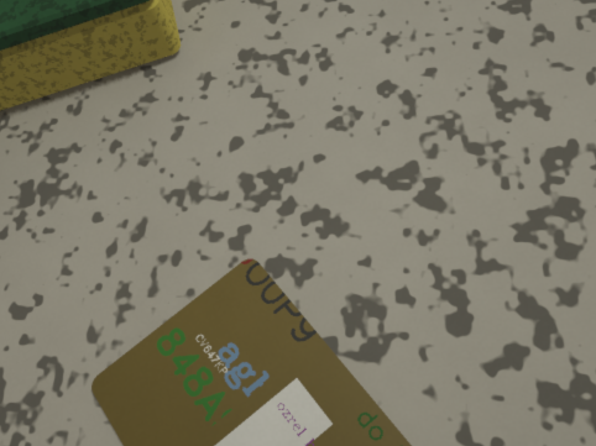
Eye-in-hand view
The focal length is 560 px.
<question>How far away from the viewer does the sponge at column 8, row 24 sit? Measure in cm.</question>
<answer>Somewhere near 16.0 centimetres.</answer>
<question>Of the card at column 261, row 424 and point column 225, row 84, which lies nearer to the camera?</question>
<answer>That's the card at column 261, row 424.</answer>
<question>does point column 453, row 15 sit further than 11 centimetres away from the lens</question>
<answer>yes</answer>
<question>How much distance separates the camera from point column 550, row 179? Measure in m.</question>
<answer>Depth: 0.148 metres.</answer>
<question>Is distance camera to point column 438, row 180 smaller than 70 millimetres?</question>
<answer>no</answer>
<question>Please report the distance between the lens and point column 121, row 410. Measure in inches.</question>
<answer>5.4 inches from the camera.</answer>
